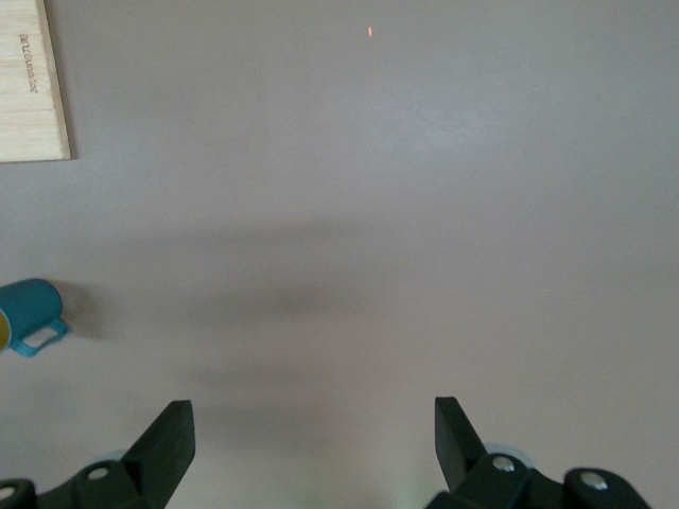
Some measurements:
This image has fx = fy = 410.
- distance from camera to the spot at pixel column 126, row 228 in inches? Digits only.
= 22.5
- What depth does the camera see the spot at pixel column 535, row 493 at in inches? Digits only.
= 3.9
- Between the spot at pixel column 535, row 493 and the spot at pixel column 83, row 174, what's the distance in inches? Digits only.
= 25.0
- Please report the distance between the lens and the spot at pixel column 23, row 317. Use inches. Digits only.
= 21.1
